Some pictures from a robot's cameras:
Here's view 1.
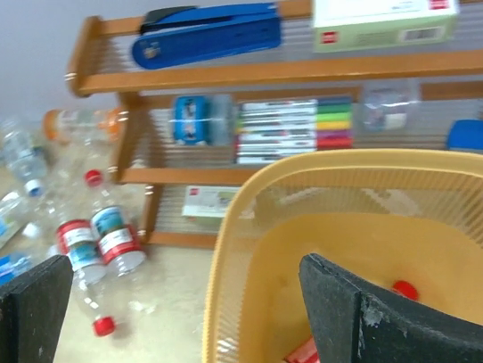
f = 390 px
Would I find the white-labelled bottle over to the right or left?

left

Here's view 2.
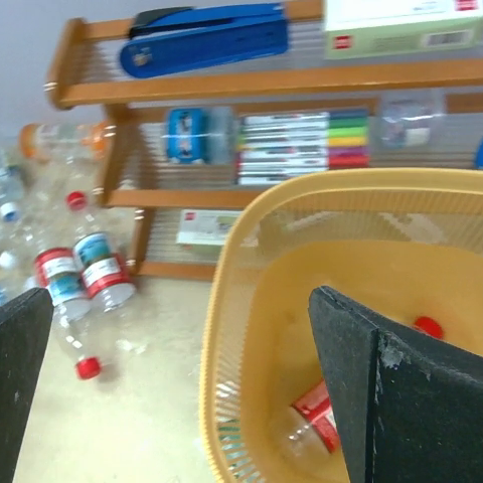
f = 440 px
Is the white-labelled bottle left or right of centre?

left

